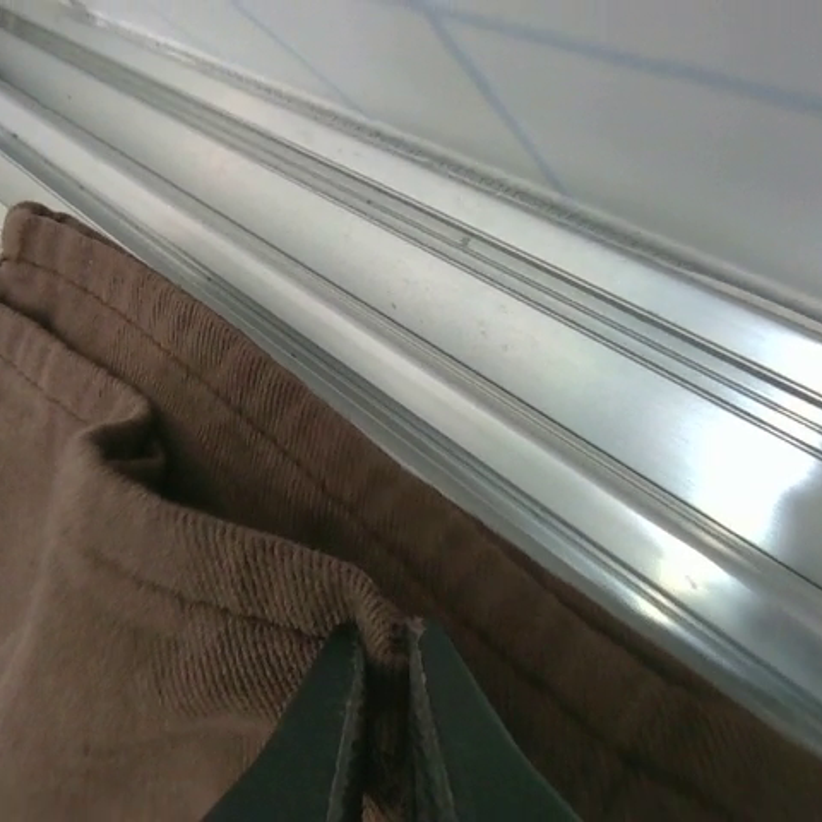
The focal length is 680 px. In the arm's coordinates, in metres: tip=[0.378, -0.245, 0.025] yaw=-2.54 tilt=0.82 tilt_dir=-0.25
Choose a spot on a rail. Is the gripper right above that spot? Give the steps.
Rail: at (555, 394)
Going straight down, the gripper lands at: (386, 659)
Offset right in the image ≈ 0.005 m
Offset up in the image ≈ 0.044 m
Image right, in the arm's axes = (cos(yaw), sin(yaw)) = (cos(-2.54), sin(-2.54)) = (-0.824, -0.566)
Image up, in the arm's axes = (-sin(yaw), cos(yaw)) = (0.566, -0.824)
Move = offset right · image right + offset up · image up = 0.005 · (-0.824, -0.566) + 0.044 · (0.566, -0.824) = (0.021, -0.039) m
Target = tip + move = (0.378, -0.245) + (0.021, -0.039) = (0.399, -0.284) m
Length of the move = √(0.021² + (-0.039)²) = 0.044 m
Lined up (within 0.02 m)? 0.044 ≥ 0.02, so no
